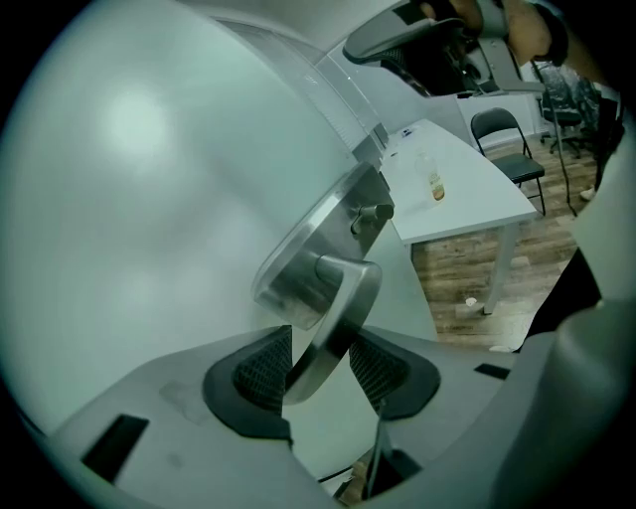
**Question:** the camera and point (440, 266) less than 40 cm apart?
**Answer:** No

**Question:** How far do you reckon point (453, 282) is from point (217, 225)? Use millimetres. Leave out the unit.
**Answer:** 1278

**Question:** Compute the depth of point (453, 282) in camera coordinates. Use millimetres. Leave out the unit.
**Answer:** 815

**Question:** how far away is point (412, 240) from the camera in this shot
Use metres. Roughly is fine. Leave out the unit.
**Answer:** 0.44

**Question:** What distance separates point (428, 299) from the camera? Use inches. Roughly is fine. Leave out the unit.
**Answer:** 34

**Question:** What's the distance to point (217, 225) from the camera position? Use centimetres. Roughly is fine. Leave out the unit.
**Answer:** 29

